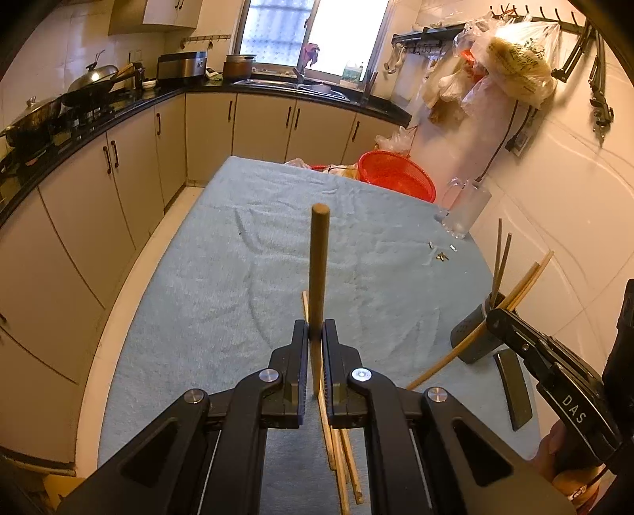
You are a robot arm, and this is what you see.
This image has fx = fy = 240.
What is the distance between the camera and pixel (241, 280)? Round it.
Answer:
Roughly 33 centimetres.
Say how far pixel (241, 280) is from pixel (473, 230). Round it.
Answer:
Looks like 79 centimetres.
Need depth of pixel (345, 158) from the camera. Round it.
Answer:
About 149 centimetres.
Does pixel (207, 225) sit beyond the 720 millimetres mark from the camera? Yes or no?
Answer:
no
